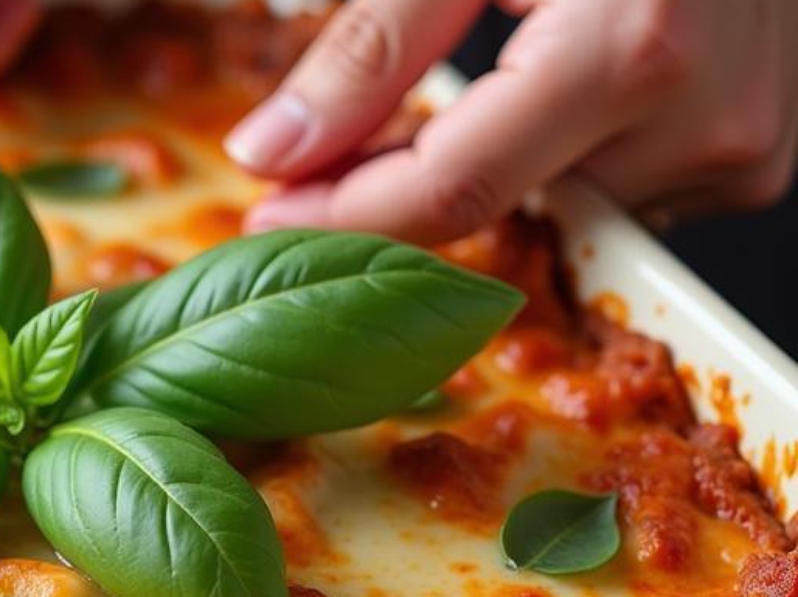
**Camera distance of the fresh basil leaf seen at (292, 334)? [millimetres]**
I'd estimate 486 millimetres.

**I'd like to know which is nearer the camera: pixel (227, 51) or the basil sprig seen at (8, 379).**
The basil sprig seen at (8, 379) is closer to the camera.

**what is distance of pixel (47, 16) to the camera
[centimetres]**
Depth: 64.3 centimetres.

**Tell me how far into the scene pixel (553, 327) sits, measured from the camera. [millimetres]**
I'd estimate 561 millimetres.

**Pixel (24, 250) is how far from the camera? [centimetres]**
Pixel (24, 250) sits about 52.1 centimetres away.

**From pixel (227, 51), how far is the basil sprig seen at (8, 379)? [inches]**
About 6.5 inches, straight-line.

